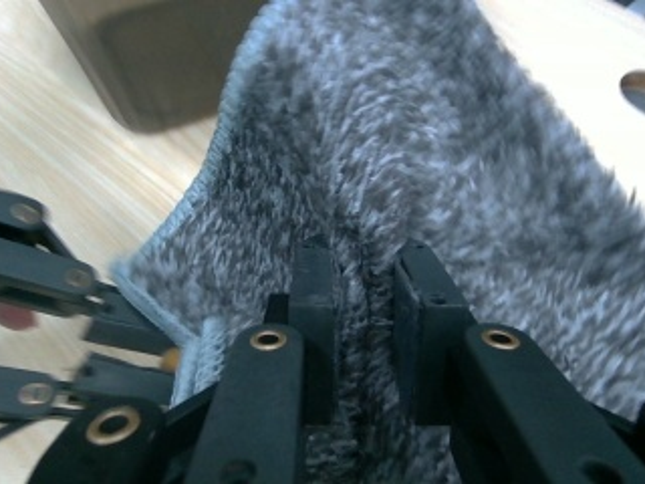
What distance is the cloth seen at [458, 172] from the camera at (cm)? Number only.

14

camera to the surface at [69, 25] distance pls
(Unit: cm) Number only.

20

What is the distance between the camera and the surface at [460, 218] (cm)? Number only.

13

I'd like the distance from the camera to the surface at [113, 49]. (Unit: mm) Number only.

209

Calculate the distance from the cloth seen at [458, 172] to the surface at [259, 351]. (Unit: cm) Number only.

10

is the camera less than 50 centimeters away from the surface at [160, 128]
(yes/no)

Yes.

